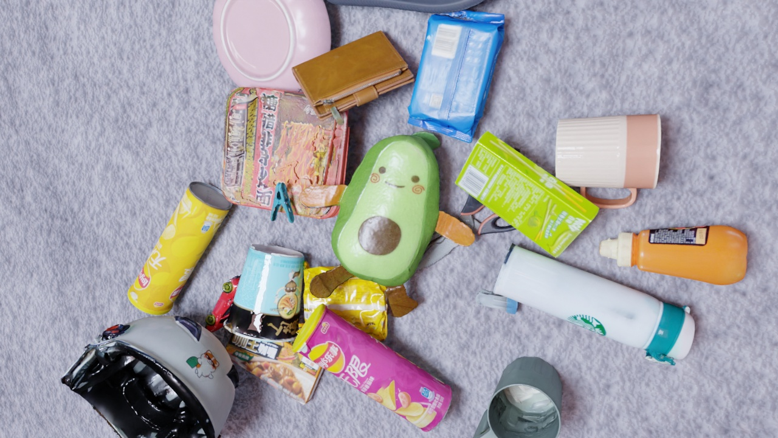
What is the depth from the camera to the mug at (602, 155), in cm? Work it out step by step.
Opposite edges: (555, 161), (659, 161)
True size parallel to the image plane ≈ 12.1 cm
Size in the image = 659 - 555 = 104 px
Focal length ≈ 560 px
Depth = focal length × true size / size in the image = 560 × 12.1 / 104 = 65.2 cm
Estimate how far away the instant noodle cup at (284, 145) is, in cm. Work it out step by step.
Opposite edges: (296, 93), (296, 215)
True size parallel to the image plane ≈ 16.8 cm
Size in the image = 215 - 93 = 122 px
Depth = focal length × true size / size in the image = 560 × 16.8 / 122 = 77.1 cm
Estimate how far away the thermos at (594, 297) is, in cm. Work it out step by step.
Opposite edges: (499, 271), (693, 341)
True size parallel to the image plane ≈ 24.6 cm
Size in the image = √((693 - 499)² + (341 - 271)²) = 206 px
Depth = focal length × true size / size in the image = 560 × 24.6 / 206 = 66.9 cm
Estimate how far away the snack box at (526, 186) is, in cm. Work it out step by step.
Opposite edges: (469, 156), (579, 234)
True size parallel to the image plane ≈ 16.0 cm
Size in the image = √((579 - 469)² + (234 - 156)²) = 135 px
Depth = focal length × true size / size in the image = 560 × 16.0 / 135 = 66.4 cm
